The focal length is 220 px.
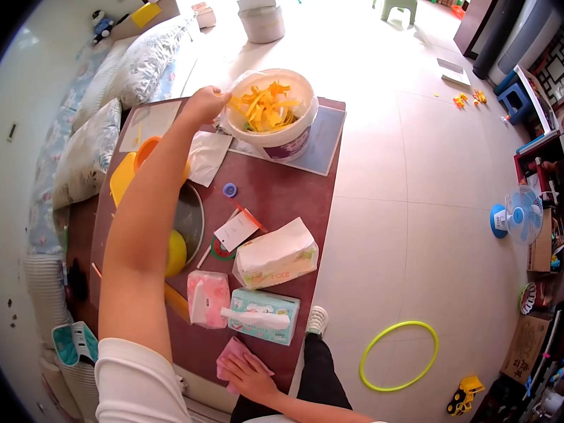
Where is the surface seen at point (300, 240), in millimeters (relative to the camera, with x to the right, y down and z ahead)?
(32, 51, 383)

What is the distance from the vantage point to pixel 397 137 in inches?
44.09

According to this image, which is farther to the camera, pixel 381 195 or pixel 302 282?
pixel 381 195

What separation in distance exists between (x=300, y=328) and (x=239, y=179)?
0.363 metres

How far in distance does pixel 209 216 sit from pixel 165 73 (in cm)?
129.5

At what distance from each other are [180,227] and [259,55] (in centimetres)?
134.6

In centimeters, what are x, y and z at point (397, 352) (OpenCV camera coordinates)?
(67.1, 83.9, 94.9)

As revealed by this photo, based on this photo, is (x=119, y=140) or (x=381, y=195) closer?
(x=119, y=140)

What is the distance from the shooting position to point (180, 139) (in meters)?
0.245

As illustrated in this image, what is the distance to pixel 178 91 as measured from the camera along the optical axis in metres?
1.317

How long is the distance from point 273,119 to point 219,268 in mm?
334

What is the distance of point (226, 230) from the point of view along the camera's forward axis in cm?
44.9

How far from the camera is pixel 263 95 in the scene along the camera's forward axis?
37.1 cm

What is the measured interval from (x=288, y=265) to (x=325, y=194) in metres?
0.165

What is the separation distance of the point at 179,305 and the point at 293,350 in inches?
11.95

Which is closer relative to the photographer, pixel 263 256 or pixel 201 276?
pixel 263 256

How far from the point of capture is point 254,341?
1.398ft

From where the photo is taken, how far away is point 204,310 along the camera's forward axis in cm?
41.5

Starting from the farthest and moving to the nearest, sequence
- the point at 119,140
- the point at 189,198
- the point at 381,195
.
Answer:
the point at 381,195, the point at 119,140, the point at 189,198

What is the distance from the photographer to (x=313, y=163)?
1.544 feet

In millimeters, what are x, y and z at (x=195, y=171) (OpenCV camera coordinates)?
(-217, -100, 507)

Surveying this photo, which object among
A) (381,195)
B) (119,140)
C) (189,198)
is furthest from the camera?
(381,195)

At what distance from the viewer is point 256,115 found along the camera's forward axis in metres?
0.349
